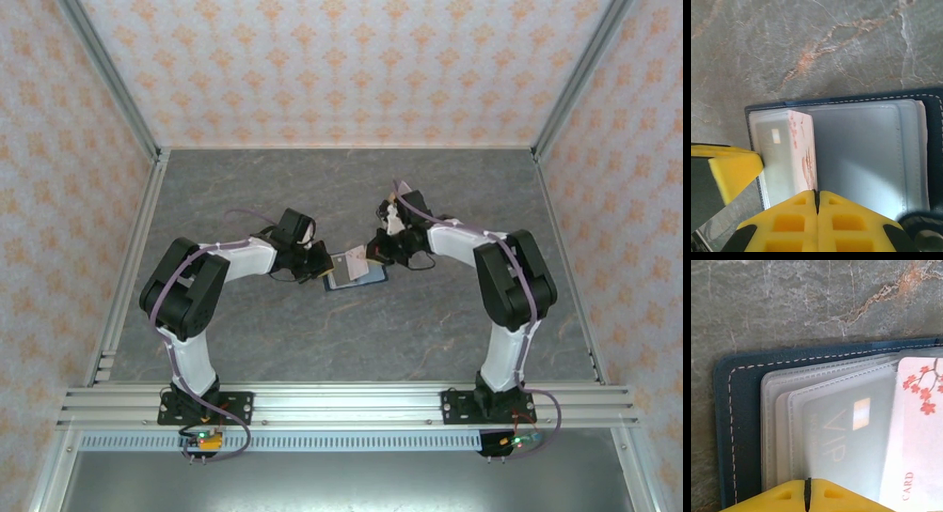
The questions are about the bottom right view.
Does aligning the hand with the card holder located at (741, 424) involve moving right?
no
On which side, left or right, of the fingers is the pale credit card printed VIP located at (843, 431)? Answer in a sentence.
Relative to the gripper, the pale credit card printed VIP located at (843, 431) is on the right.
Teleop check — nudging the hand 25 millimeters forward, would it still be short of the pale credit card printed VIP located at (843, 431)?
no
